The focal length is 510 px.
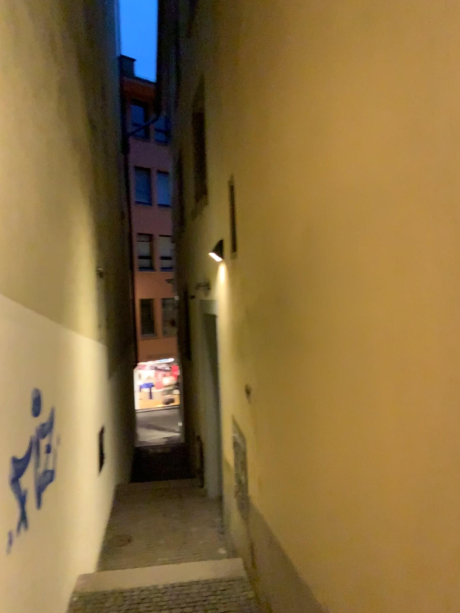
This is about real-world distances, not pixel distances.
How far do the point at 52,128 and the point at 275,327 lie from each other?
6.16 ft

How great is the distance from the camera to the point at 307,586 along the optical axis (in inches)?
85.6

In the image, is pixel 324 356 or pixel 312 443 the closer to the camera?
pixel 324 356

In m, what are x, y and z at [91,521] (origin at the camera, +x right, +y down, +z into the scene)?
(-1.18, 1.83, 4.37)

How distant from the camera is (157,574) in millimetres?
4096

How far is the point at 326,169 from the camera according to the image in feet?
5.93

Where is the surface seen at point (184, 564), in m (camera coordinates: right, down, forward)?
(-0.38, 2.13, 4.22)

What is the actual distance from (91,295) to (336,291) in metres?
3.57

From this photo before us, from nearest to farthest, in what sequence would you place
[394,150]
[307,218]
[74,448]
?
[394,150] → [307,218] → [74,448]

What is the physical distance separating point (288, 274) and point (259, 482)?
5.21ft

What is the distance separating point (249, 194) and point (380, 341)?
176 cm

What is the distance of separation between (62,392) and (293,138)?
220 centimetres

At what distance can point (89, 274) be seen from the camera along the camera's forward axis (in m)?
4.82

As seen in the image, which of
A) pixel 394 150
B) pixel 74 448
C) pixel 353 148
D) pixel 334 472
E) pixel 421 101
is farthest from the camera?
pixel 74 448

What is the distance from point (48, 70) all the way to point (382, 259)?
2592mm

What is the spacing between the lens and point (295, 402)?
233 centimetres

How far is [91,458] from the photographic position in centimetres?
433

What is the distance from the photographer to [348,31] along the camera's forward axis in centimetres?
161

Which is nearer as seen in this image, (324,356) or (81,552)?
(324,356)

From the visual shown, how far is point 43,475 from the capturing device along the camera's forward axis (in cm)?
278

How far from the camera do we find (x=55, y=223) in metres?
3.32

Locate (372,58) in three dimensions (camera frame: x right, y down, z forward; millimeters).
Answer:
(393, -683, 1399)

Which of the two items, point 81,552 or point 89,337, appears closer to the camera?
point 81,552
